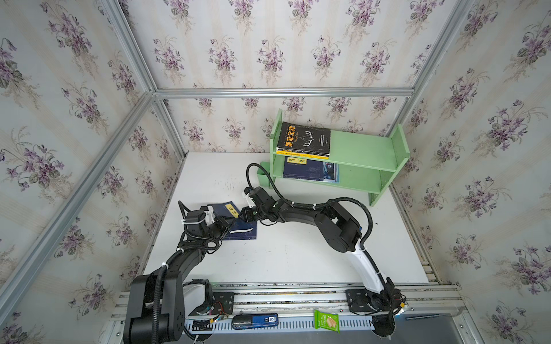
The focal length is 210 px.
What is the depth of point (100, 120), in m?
0.700
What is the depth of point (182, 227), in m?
0.680
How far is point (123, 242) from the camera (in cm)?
79.1
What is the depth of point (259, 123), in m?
1.158
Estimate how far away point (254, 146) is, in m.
1.246
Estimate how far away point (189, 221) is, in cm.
68.2
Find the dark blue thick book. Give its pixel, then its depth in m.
(307, 168), 0.977 m
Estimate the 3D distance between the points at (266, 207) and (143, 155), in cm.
60.0
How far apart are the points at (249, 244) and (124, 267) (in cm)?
47.2
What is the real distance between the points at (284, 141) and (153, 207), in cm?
67.0
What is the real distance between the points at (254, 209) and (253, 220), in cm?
5.3
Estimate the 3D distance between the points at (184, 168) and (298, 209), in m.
0.777
